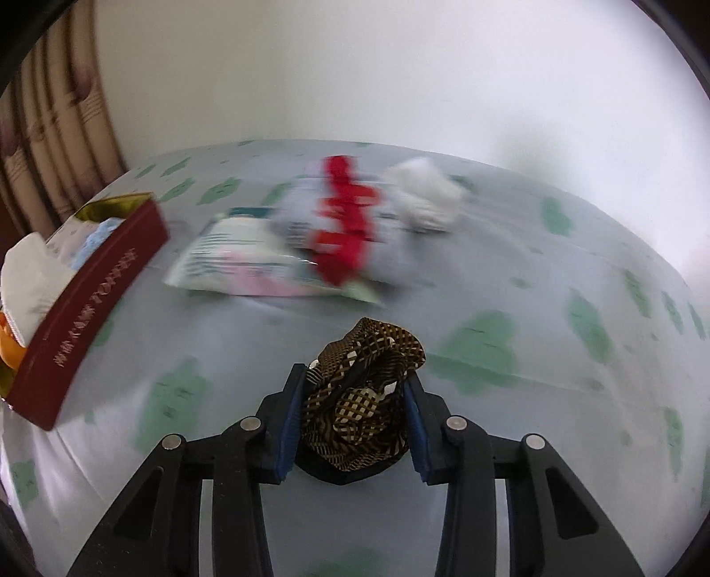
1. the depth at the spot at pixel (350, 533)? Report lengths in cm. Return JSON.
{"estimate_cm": 8.5}
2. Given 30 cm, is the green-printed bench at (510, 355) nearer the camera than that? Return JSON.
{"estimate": true}
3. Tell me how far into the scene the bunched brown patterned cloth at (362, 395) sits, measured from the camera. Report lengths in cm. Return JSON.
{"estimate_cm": 9.6}
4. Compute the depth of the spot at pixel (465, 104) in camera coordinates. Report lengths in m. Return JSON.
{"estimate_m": 0.256}
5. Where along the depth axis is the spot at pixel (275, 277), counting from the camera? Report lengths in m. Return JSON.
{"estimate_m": 0.156}
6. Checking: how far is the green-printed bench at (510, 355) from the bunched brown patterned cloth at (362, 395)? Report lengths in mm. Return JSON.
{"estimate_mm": 99}
